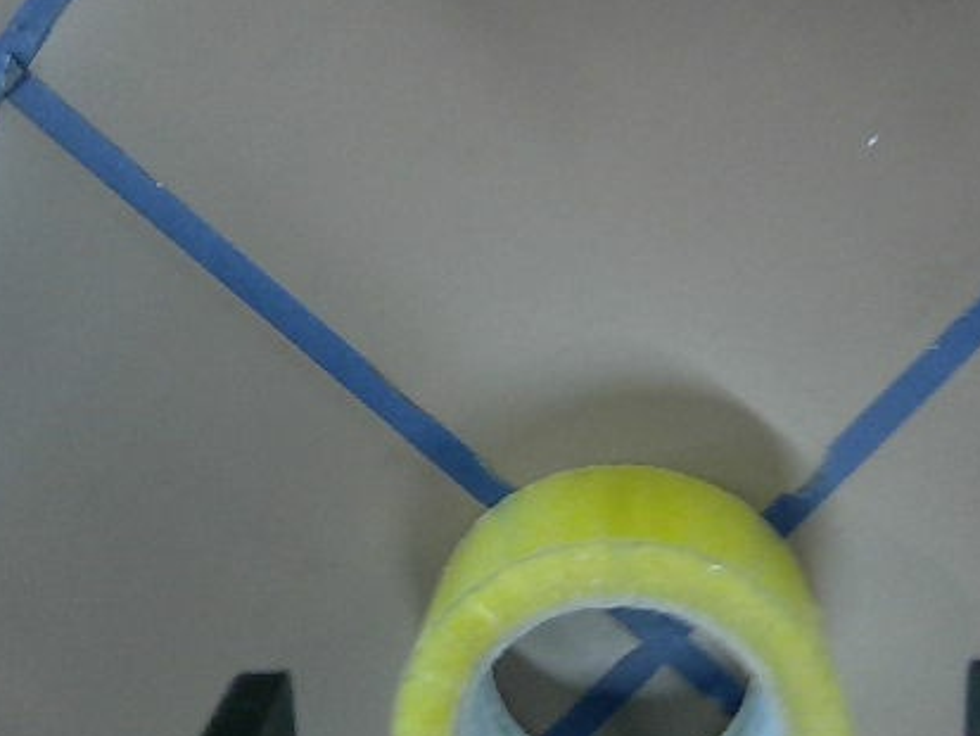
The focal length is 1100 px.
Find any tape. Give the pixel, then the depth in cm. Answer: column 608, row 537, 26.2 cm
